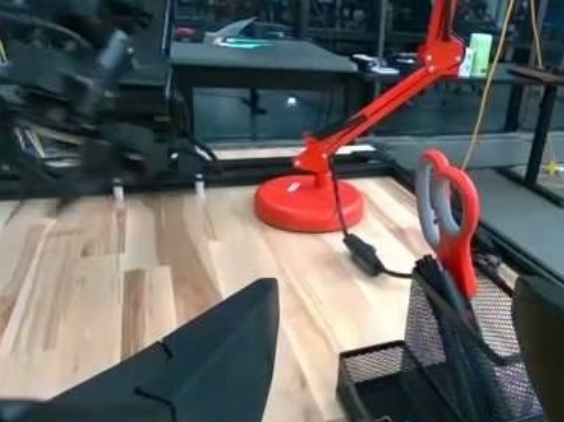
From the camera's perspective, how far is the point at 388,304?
0.475 metres

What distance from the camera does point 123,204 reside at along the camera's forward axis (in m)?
0.684

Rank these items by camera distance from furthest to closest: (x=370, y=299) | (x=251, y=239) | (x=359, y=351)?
(x=251, y=239)
(x=370, y=299)
(x=359, y=351)

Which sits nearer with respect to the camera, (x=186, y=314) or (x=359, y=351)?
(x=359, y=351)

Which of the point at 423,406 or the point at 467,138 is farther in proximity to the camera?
the point at 467,138

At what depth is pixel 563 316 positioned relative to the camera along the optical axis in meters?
0.078

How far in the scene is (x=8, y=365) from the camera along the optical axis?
400 millimetres

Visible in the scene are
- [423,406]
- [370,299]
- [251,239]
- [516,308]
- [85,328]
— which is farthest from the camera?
[251,239]

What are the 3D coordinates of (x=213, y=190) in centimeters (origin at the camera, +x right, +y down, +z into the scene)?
(-9.6, -3.0, 73.9)

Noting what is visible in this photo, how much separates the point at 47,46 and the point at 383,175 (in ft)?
1.722

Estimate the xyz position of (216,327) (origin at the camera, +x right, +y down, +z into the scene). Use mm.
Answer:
(-10, 19, 81)

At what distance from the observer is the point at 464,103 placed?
157.22 inches

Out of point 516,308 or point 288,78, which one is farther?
point 288,78

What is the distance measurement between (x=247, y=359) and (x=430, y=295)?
276mm

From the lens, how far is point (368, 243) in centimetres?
59.3

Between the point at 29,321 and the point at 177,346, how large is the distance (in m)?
0.432

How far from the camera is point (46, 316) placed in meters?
0.457

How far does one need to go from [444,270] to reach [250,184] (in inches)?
18.51

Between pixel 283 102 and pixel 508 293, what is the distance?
4.018m

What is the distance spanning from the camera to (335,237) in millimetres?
607

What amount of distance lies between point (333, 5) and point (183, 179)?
10.304 feet

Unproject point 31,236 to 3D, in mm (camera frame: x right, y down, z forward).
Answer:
(-277, 28, 598)

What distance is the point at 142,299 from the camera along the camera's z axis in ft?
1.579
